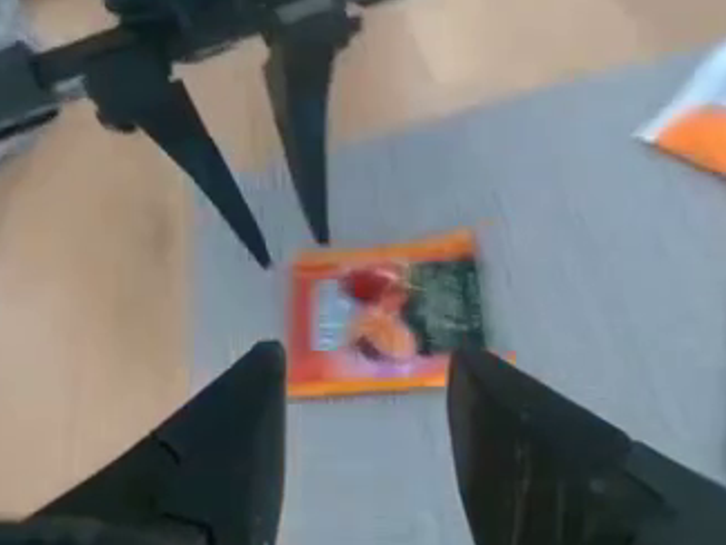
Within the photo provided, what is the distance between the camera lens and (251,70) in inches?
15.56

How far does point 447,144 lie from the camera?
0.331m

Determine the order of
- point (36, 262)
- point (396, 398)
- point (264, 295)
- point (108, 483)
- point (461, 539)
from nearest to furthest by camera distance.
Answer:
point (108, 483)
point (461, 539)
point (396, 398)
point (264, 295)
point (36, 262)

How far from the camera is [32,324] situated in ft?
1.058

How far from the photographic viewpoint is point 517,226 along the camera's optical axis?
29.6 cm

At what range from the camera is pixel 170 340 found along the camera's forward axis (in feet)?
0.985

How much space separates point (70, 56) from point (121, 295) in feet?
0.434

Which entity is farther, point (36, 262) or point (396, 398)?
point (36, 262)

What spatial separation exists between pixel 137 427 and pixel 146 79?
0.447 ft

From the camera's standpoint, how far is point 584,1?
0.367 m

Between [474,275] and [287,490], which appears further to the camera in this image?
[474,275]

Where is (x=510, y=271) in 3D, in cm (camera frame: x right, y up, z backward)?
(5.6, 0.0, -28.5)

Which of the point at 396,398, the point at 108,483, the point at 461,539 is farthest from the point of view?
the point at 396,398

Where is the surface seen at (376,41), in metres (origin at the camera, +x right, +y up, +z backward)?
(0.006, 0.122, -0.386)

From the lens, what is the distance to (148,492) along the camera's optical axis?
0.063 meters

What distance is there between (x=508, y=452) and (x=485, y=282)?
204 millimetres

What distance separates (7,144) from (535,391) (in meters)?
0.384

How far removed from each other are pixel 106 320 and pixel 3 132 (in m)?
0.108

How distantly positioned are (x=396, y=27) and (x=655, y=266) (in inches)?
7.62

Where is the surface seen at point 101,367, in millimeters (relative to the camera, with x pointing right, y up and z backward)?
(-111, -40, -299)

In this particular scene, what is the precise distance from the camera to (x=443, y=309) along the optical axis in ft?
0.914

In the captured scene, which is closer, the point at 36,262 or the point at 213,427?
the point at 213,427

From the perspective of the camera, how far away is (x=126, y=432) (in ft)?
0.915
